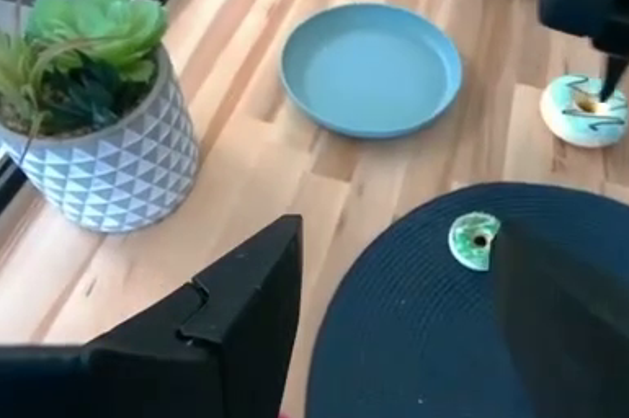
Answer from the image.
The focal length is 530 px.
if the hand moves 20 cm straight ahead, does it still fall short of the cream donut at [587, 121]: Yes.
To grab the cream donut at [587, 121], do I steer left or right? Right.
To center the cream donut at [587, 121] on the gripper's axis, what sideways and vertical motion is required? Right by 20.7 cm, down by 8.7 cm.
